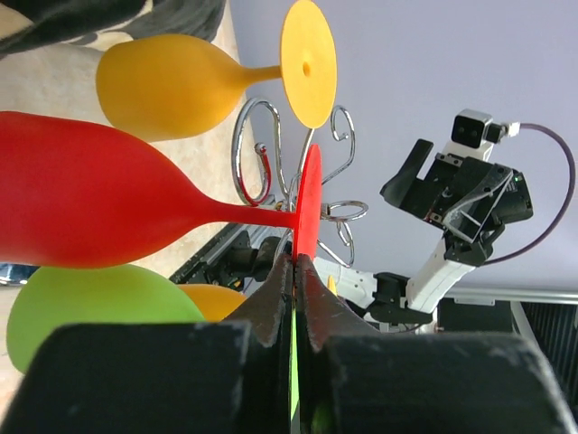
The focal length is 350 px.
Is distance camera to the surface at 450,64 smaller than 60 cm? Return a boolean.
false
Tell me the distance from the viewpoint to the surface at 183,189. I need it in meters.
0.170
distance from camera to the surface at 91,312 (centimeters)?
20.7
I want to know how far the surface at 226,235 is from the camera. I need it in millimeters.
797
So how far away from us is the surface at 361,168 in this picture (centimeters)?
93.5
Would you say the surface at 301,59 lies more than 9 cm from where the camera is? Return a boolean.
true
